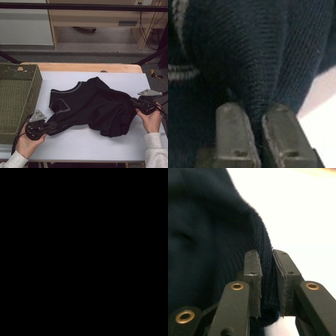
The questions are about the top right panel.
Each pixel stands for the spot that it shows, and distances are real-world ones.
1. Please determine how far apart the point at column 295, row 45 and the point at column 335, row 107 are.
0.075 m
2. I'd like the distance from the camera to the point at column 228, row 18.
0.114 m
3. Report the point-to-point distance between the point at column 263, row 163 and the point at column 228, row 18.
0.049 m
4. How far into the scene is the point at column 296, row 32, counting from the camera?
0.155 m
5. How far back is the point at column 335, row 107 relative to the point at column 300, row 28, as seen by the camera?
0.058 m
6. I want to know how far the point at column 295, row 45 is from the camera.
0.154 m
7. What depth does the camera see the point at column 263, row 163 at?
0.092 m
